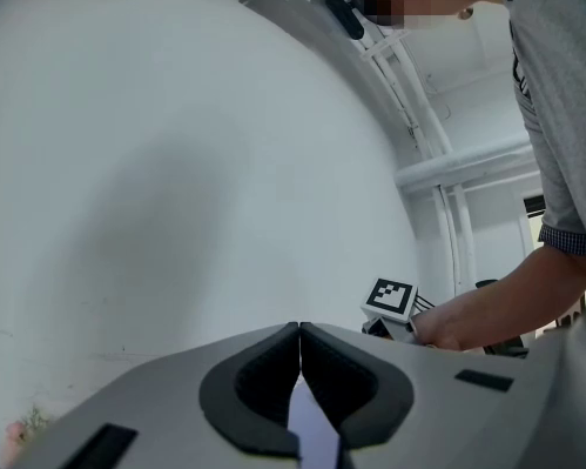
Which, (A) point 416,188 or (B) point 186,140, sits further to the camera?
(A) point 416,188

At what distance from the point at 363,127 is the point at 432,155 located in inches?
36.25

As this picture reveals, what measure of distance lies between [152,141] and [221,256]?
0.298 metres

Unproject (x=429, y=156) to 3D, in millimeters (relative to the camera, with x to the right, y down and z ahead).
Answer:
(1335, -768, 1406)

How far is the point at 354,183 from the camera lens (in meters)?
0.847

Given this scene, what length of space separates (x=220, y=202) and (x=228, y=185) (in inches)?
2.09

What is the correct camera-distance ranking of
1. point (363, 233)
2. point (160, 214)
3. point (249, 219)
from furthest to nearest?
point (363, 233) → point (249, 219) → point (160, 214)

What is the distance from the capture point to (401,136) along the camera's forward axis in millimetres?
1661

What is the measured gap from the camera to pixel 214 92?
0.428 m

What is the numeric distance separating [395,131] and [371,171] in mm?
1197

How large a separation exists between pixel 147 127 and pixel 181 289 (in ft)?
1.181

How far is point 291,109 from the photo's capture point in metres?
0.655

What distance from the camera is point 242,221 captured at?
1.362 feet

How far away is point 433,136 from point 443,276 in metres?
1.319

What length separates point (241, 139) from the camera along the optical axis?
46.2cm

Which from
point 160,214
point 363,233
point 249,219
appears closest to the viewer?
point 160,214

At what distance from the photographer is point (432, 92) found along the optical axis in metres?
1.418

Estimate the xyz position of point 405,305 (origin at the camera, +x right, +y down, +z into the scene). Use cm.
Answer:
(17.4, 10.9, 23.6)

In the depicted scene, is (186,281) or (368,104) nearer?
(186,281)

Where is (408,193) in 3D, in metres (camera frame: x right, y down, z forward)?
(1.155, -0.417, 1.574)

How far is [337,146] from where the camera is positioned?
82.1cm

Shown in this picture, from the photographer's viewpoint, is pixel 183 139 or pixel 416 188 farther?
pixel 416 188

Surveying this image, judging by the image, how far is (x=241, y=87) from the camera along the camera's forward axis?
504mm
